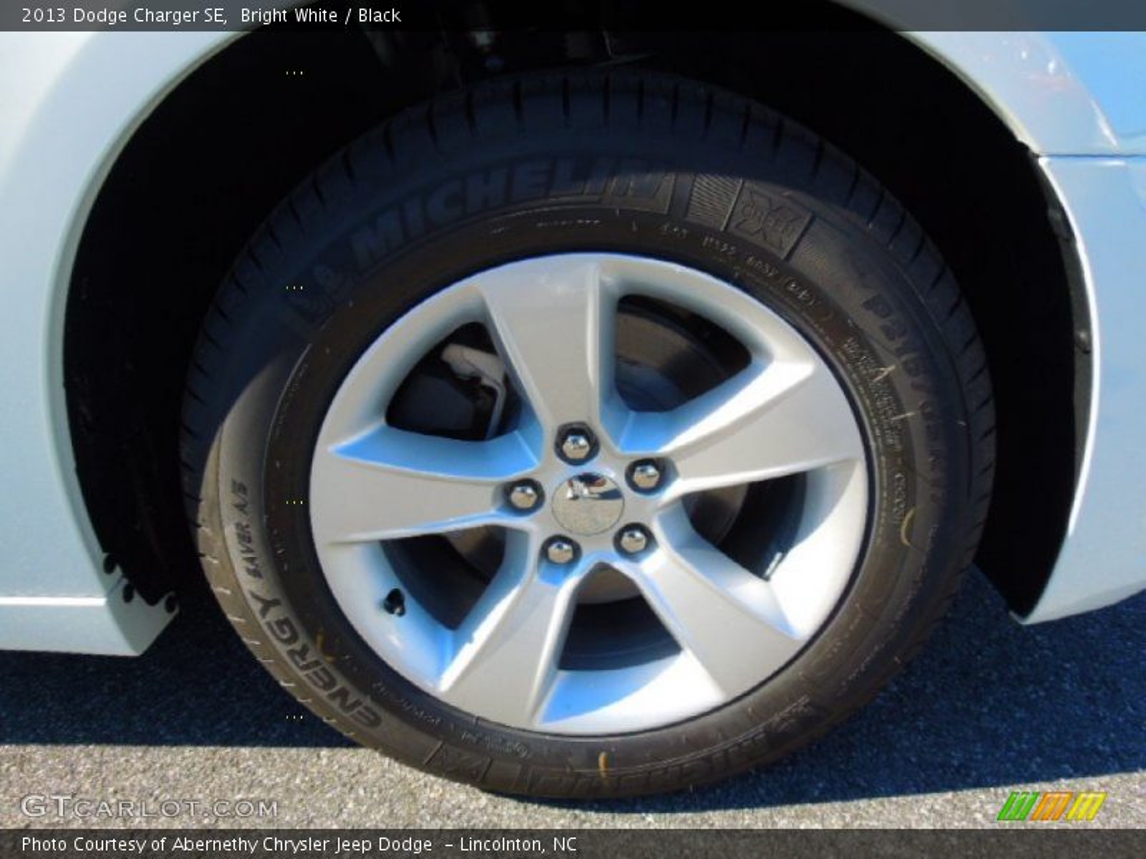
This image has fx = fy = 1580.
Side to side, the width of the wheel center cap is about 0.06 m.
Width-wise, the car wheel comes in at 0.70 m.
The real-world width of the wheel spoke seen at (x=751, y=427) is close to 0.09 m.
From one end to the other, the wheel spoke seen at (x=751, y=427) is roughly 0.20 m.
